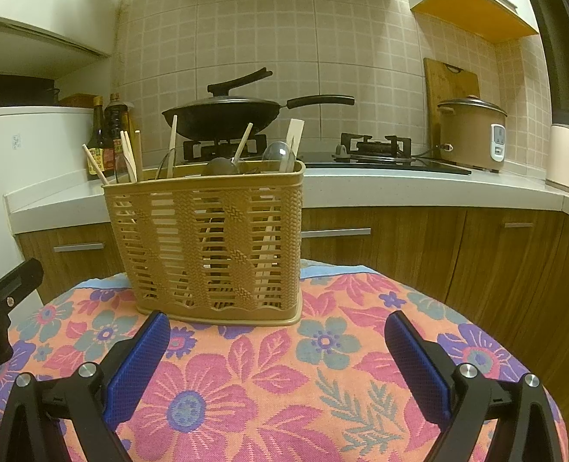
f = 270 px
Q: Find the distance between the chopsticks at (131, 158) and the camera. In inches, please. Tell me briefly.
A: It's 9.7 inches away.
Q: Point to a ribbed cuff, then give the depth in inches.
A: I can't find the ribbed cuff in this picture.
